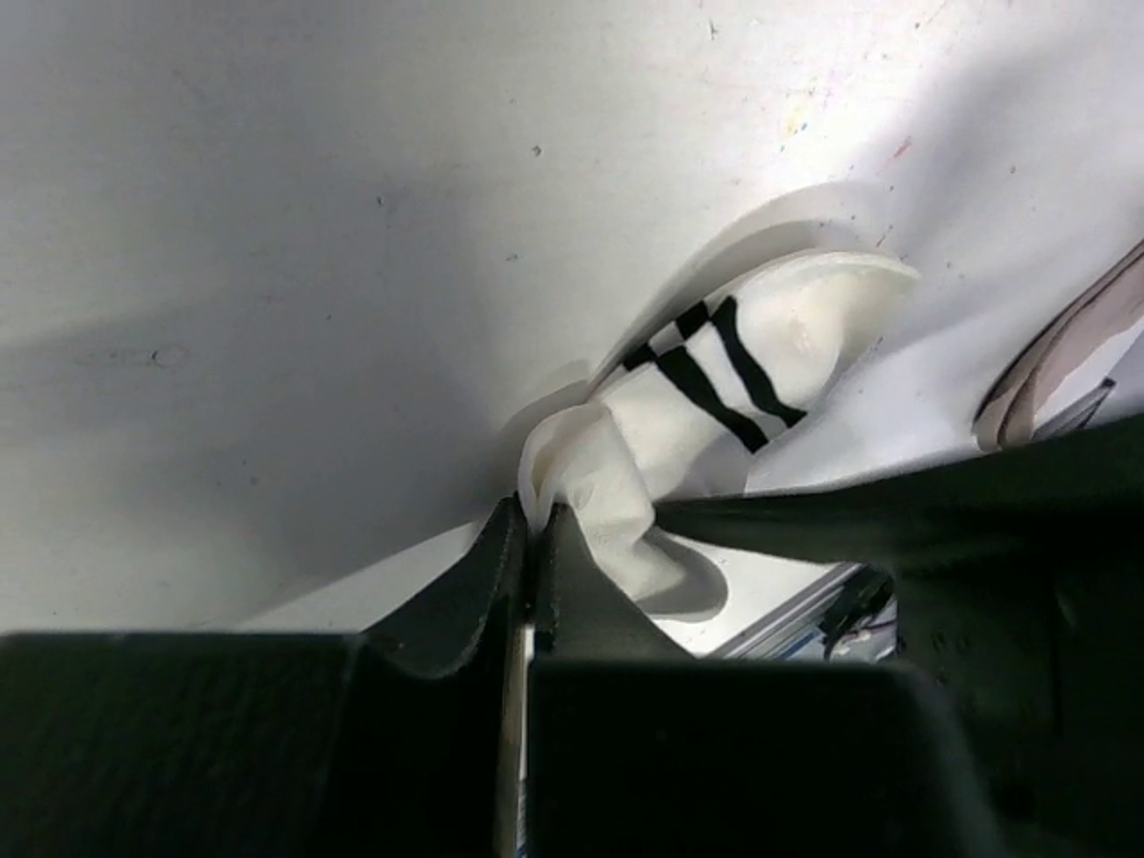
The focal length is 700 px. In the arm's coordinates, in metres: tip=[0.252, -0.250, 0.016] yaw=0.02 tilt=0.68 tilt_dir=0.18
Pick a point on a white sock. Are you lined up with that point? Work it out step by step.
White sock: at (676, 424)
Where the gripper would land if lowered straight down: (516, 490)
Offset right in the picture: about 0.041 m
Offset up in the picture: about 0.001 m
Picture right, in the arm's axes = (cos(yaw), sin(yaw)) = (cos(0.02), sin(0.02)) = (1.000, 0.020)
Picture up, in the arm's axes = (-sin(yaw), cos(yaw)) = (-0.020, 1.000)
Move = offset right * picture right + offset up * picture up = 0.041 * (1.000, 0.020) + 0.001 * (-0.020, 1.000) = (0.041, 0.002) m
Target = tip + move = (0.252, -0.250) + (0.041, 0.002) = (0.293, -0.248) m
Distance to move = sqrt(0.041^2 + 0.002^2) = 0.041 m
Lined up (within 0.02 m)? 0.041 >= 0.02, so no
